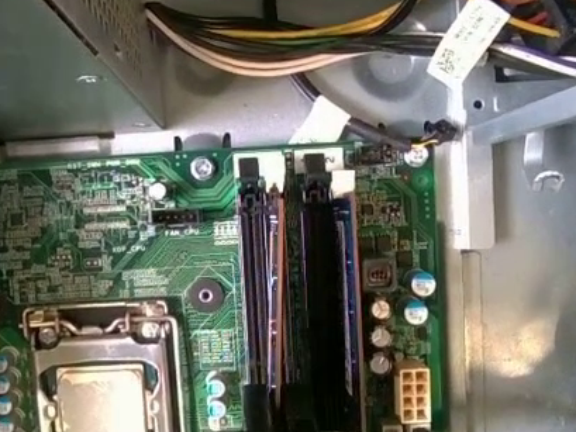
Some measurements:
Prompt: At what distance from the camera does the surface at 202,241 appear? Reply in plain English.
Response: 0.189 m or so.

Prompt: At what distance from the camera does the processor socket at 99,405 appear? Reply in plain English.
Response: 0.182 m or so.

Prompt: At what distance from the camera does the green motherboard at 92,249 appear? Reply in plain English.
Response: 0.186 m or so.

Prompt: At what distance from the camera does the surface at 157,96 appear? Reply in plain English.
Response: 0.184 m or so.

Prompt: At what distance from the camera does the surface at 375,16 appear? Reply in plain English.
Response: 0.194 m or so.

